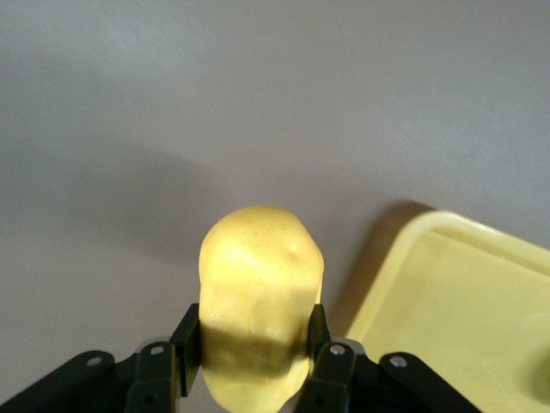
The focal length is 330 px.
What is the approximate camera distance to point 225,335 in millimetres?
139

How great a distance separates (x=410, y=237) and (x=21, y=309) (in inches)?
15.35

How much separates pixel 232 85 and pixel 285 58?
0.048m

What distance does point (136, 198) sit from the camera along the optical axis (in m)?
0.300

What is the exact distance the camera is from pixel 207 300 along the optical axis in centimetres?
14.3

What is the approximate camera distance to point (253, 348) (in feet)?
0.449

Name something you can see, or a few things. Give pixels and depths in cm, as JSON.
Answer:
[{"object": "yellow-orange potato", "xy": [259, 284], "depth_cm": 13.6}]

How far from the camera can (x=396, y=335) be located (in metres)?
0.332

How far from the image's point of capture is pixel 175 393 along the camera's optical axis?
0.300ft

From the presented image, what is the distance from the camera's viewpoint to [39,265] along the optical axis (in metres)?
0.321

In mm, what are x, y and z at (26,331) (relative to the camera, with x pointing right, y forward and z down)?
(-260, 342, 126)

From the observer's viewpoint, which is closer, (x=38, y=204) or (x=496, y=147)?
(x=496, y=147)

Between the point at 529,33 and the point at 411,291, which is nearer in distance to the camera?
the point at 529,33

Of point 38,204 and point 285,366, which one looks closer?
point 285,366

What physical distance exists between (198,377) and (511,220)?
34.3 cm

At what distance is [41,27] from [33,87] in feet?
0.155

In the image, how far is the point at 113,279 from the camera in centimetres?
32.3

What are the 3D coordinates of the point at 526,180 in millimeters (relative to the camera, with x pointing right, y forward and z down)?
(217, 288, -26)
